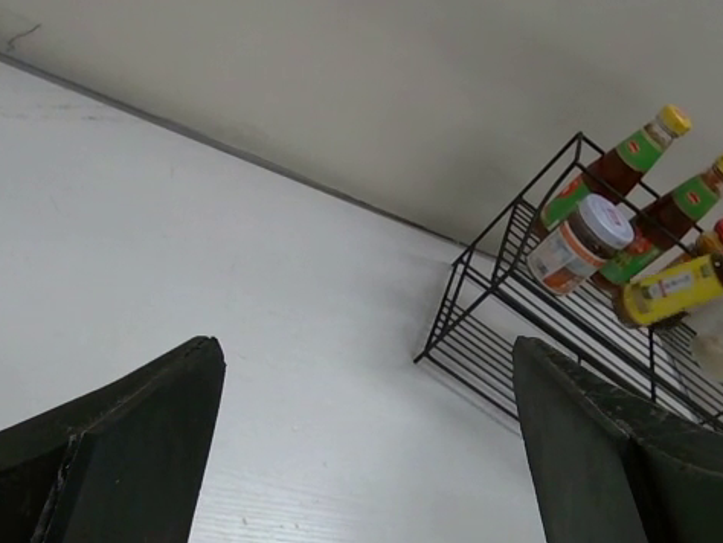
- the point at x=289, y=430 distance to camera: 53 cm
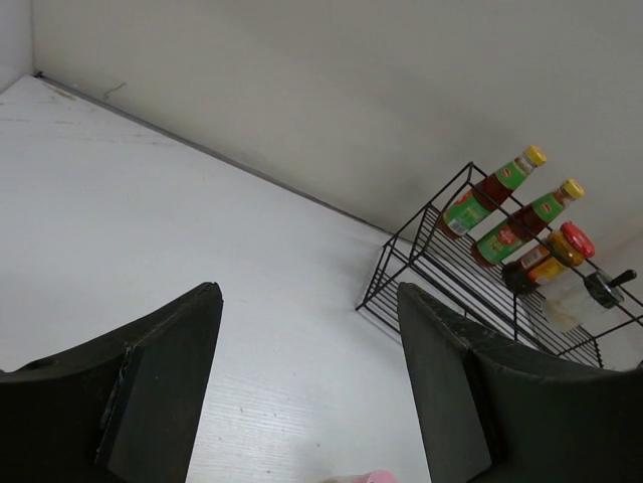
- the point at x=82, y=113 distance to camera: 60 cm
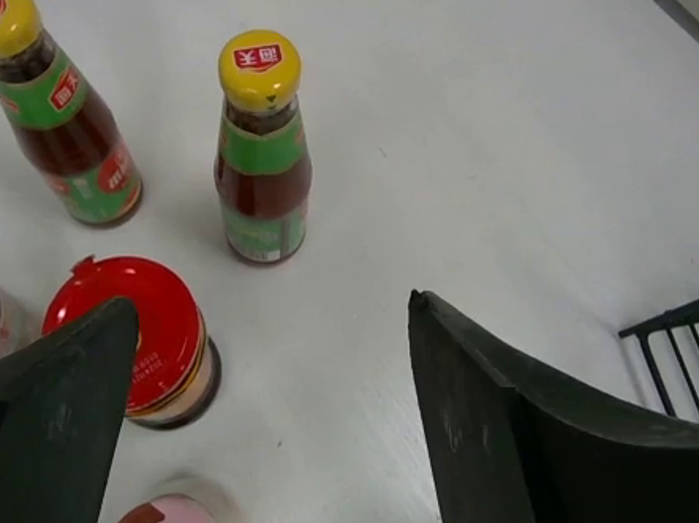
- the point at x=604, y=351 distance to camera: 42 cm
